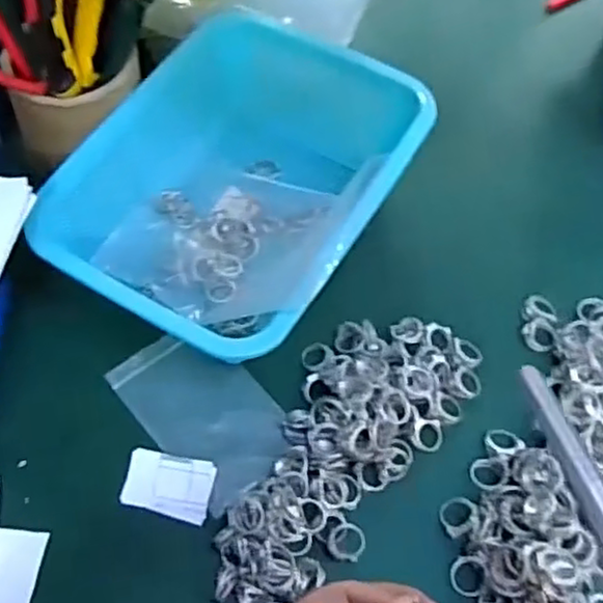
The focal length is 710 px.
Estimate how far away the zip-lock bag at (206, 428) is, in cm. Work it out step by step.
Endpoints: (152, 343), (261, 480)
Real size ~ 11.7 cm
Apparent size = sqrt((261 - 152)**2 + (480 - 343)**2) = 175 px
Distance from the camera = focal length * real size / apparent size = 710 * 11.7 / 175 = 47.5 cm
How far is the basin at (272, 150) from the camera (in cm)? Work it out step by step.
Endpoints: (350, 48), (156, 327)
Real size ~ 25.0 cm
Apparent size = sqrt((350 - 156)**2 + (327 - 48)**2) = 340 px
Distance from the camera = focal length * real size / apparent size = 710 * 25.0 / 340 = 52.2 cm
